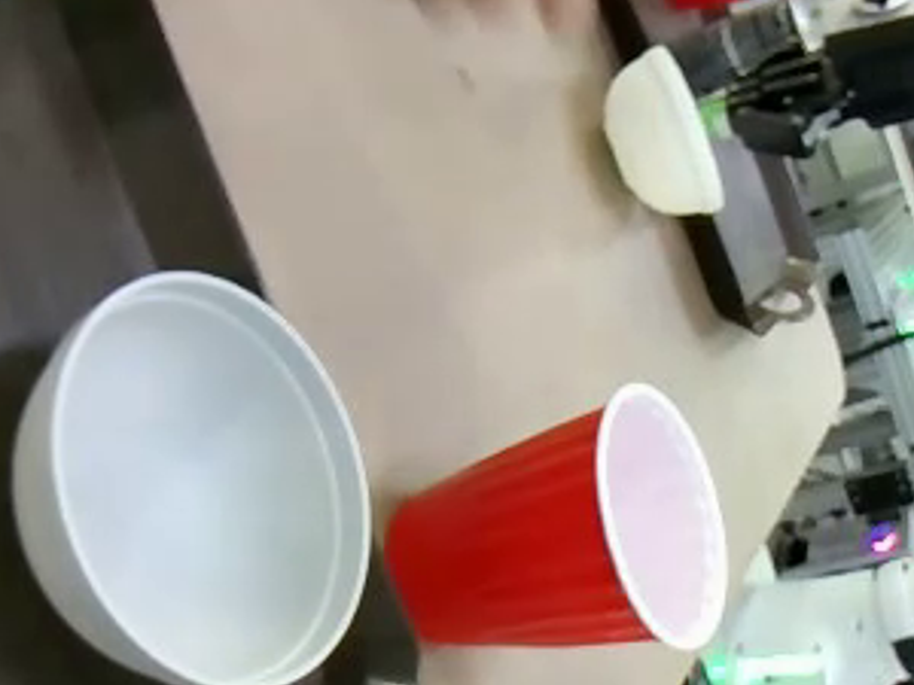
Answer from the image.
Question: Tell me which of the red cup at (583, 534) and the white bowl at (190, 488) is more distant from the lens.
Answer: red cup

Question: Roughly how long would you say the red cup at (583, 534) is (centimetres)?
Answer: 12.7

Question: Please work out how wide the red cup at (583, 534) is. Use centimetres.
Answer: 7.7

